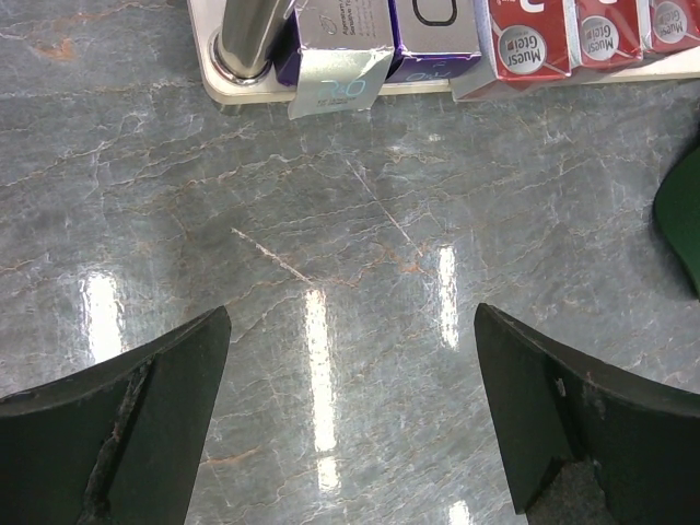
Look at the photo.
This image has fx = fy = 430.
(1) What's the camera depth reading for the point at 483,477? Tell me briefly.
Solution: 363 millimetres or so.
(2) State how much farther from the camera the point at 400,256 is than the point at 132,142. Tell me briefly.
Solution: It's 71 millimetres farther away.
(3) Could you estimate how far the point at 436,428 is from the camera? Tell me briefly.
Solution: 342 millimetres or so.
